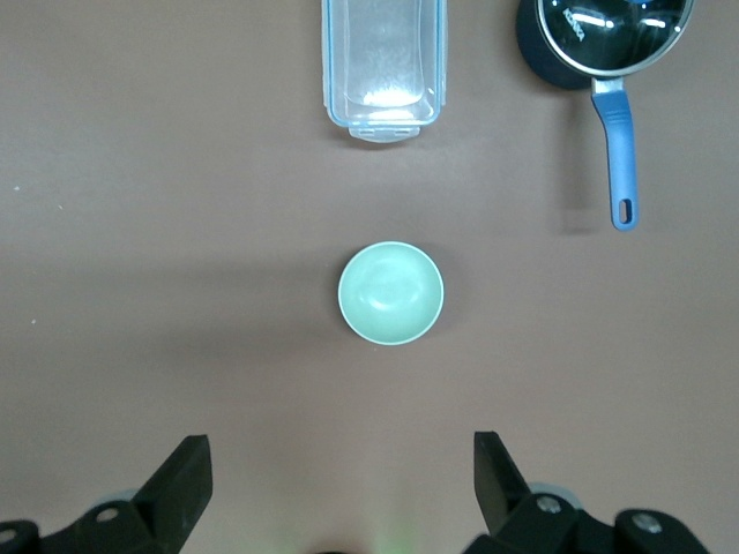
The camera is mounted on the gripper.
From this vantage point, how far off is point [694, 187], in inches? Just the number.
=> 23.3
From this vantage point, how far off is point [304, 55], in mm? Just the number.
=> 559
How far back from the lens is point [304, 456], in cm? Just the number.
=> 65.9
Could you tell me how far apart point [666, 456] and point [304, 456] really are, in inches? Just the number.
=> 21.4
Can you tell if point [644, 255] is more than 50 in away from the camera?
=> No
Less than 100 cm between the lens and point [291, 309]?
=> Yes
